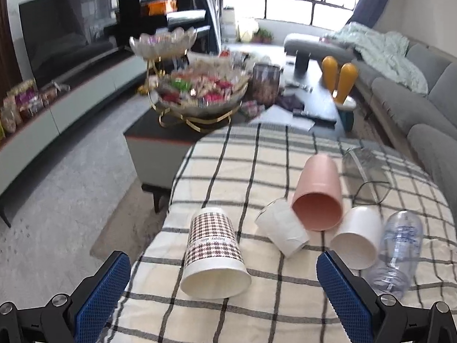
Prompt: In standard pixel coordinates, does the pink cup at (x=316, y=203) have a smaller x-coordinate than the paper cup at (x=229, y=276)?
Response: No.

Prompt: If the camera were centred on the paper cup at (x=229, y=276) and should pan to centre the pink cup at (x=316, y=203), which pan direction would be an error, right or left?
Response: Left.

